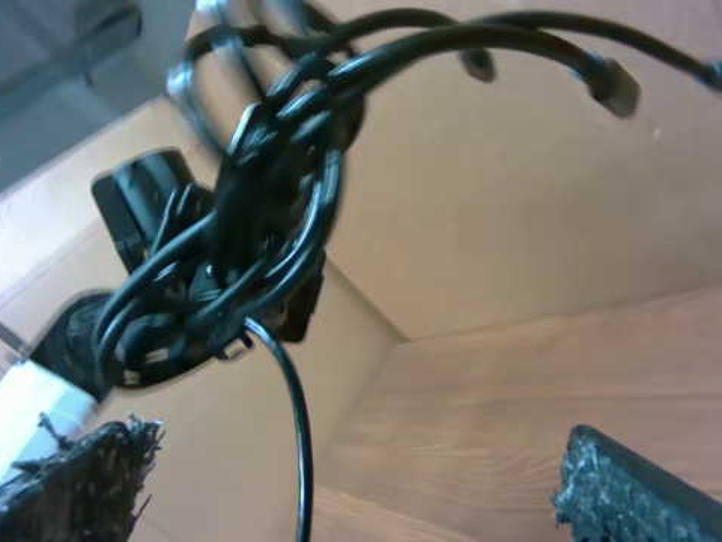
### Please determine how far apart the surface at (29, 194) and the surface at (673, 142) are. Give it in centimeters.
109.4

### Please give distance of the surface at (60, 258) from the surface at (605, 512). Give it in centimeters.
107.2

### Estimate the real-world distance between the surface at (600, 368) and the surface at (671, 467). Give it in centimeters.
17.6

### Checking: how far is the surface at (60, 258) from my camera right now? Give it in centimeters.
94.6

### Say whether the surface at (671, 467) is located less than 30 centimeters from the camera that shot this. Reply YES or NO.
NO

### What's the camera depth reading for the surface at (600, 368)? Give it in centimeters.
64.5

### From this vantage point, how far off is the surface at (673, 142)? Give it in centimeters.
51.2

